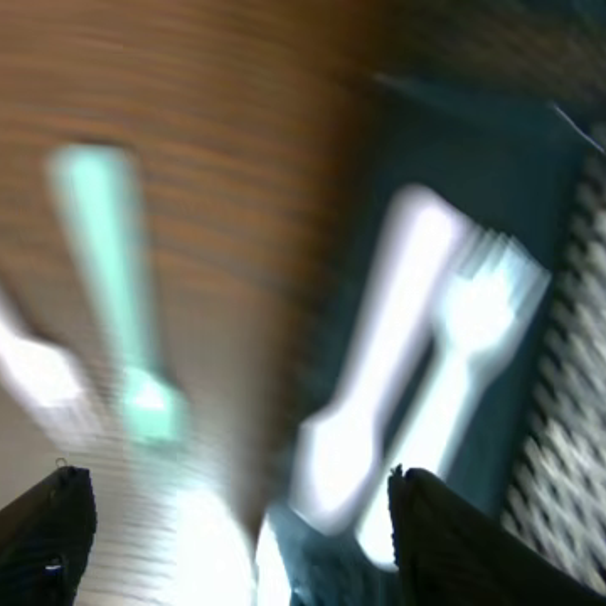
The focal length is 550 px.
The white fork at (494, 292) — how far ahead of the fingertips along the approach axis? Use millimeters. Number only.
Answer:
162
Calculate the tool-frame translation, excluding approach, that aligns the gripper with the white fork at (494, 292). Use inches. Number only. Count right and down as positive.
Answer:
(+4.8, +1.4)
